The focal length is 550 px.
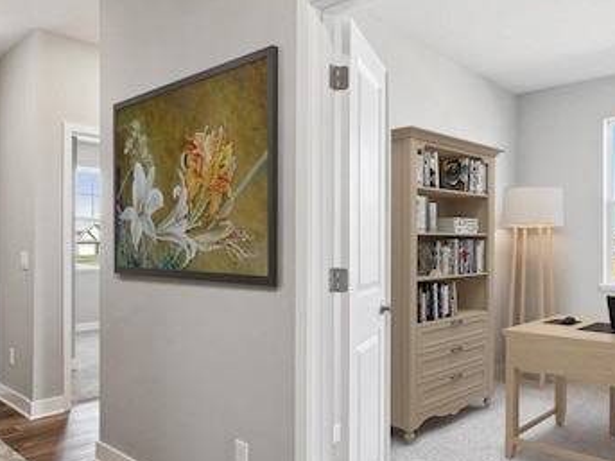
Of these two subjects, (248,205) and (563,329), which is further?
(563,329)

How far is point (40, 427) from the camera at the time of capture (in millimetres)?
3406

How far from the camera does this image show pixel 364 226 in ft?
6.93

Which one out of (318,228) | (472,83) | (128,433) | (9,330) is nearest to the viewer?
(318,228)

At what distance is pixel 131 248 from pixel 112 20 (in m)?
1.21

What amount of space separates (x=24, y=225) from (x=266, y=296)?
262cm

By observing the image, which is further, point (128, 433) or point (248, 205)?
point (128, 433)

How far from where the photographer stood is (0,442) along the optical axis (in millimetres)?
3112

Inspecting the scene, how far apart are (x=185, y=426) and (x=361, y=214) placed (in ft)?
3.89

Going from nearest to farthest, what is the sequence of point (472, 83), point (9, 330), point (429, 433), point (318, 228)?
point (318, 228)
point (429, 433)
point (9, 330)
point (472, 83)

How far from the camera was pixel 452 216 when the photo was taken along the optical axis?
410 centimetres

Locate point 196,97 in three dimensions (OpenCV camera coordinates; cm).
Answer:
(-46, -55, 230)

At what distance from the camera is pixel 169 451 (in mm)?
2417

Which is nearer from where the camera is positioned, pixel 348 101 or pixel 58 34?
pixel 348 101

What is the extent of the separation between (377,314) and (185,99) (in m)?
1.21

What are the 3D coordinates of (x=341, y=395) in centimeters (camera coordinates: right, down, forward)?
(12, 58, 192)

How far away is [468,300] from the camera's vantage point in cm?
407

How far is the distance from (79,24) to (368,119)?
2.49m

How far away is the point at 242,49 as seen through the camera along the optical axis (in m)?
2.12

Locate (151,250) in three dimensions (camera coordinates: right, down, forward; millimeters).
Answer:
(-719, 94, 2522)

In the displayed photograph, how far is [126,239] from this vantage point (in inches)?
106

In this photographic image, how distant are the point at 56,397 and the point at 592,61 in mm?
4733

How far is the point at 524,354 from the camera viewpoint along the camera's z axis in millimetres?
2927
